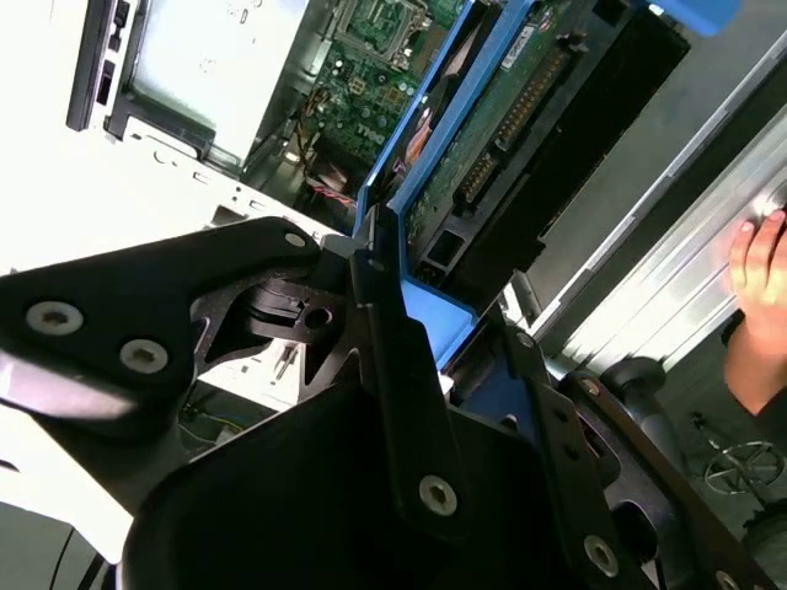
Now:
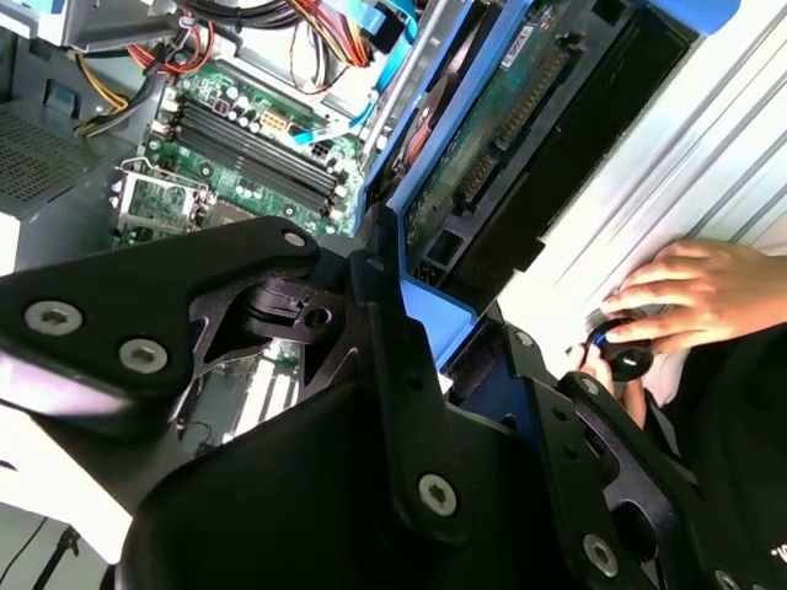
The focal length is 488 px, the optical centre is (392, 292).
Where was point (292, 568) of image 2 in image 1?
on the gripper
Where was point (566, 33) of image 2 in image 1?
moved
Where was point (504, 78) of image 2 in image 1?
moved
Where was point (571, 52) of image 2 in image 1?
moved
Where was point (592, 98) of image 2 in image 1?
moved
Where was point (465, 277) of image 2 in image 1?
moved
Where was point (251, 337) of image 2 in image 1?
on the gripper
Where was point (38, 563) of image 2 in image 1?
hidden
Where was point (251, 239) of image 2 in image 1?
on the gripper
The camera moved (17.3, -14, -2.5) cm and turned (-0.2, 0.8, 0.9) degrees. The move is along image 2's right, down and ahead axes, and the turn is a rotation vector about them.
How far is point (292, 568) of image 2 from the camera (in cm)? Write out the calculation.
In image 1: it moves with the camera, so can't triangulate
Depth ≈ 5.6 cm
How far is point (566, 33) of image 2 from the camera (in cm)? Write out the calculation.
In image 1: it moved, so can't triangulate
Depth ≈ 11.0 cm
